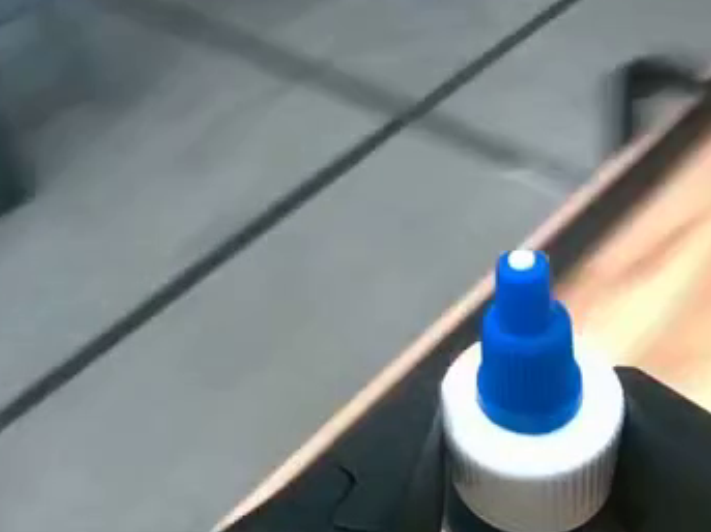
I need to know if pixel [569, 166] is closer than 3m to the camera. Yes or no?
yes
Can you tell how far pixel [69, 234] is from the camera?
Its depth is about 2.42m.
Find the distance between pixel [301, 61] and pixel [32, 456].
My estimate is 1.78m.
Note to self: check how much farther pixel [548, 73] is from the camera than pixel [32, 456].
That's about 0.46m.
